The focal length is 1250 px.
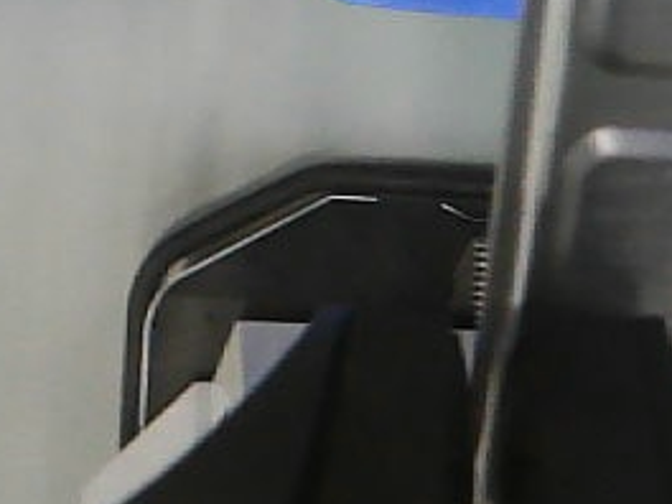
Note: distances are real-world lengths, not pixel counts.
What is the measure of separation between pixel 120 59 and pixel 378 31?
0.634ft

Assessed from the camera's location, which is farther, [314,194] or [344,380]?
[314,194]

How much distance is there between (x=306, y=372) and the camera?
10.4cm

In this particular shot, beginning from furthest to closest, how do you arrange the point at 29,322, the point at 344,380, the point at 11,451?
the point at 11,451, the point at 29,322, the point at 344,380

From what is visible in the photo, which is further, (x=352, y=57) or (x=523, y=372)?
(x=352, y=57)

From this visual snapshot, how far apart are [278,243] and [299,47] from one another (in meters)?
0.165

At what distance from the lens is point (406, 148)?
1.000m

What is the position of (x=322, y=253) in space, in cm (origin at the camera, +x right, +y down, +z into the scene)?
(-1.0, 0.1, 91.2)

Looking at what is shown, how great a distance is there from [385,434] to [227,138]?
0.923 meters

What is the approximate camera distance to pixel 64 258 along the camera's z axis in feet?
3.230

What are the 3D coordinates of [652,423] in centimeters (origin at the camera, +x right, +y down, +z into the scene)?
(2.5, 1.3, 9.8)

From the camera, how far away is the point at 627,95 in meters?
0.117

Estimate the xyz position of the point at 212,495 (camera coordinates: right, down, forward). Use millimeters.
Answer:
(-8, 15, 85)

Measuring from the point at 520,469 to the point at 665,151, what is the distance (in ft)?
0.133

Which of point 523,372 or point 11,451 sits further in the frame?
point 11,451

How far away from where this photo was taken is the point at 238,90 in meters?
0.990

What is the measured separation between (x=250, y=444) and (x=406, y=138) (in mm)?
919

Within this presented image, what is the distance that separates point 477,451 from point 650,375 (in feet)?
0.052

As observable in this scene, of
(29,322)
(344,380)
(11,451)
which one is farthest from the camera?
(11,451)

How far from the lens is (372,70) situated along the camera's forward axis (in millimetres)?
981

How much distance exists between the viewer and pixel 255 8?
3.085 ft

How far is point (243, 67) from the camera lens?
3.194ft

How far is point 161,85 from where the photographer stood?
38.92 inches
